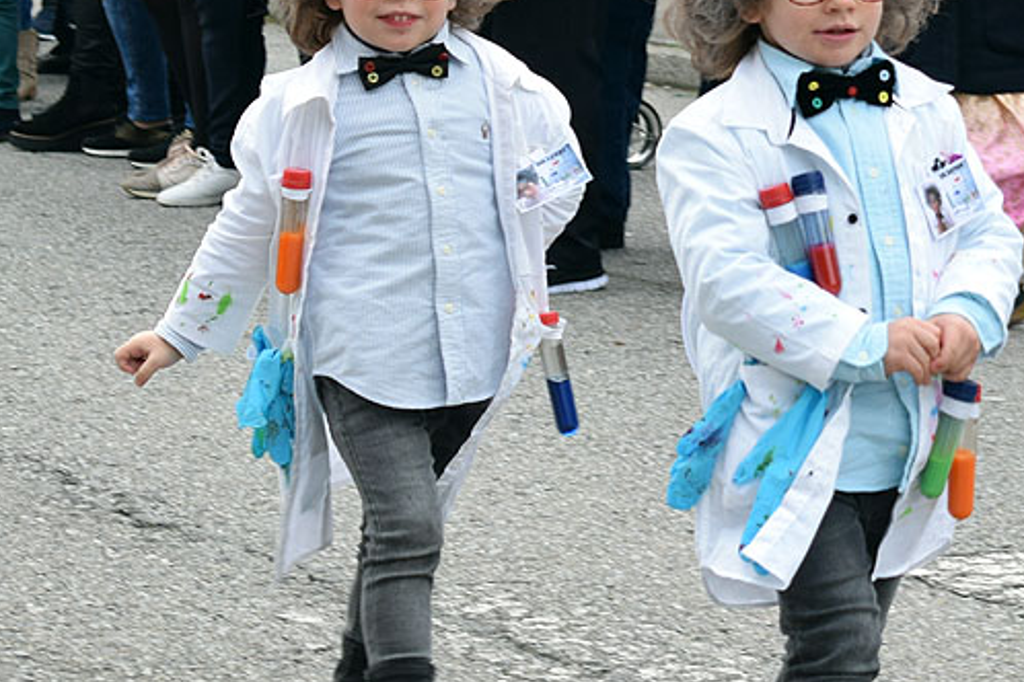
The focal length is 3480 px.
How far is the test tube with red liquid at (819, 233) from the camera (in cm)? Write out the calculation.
Edges: (805, 171), (833, 293)
Real span ≈ 15.7 cm
Apparent span = √((833 - 805)² + (293 - 171)²) = 125 px
Depth = focal length · real span / apparent span = 3480 · 15.7 / 125 = 437.1 cm
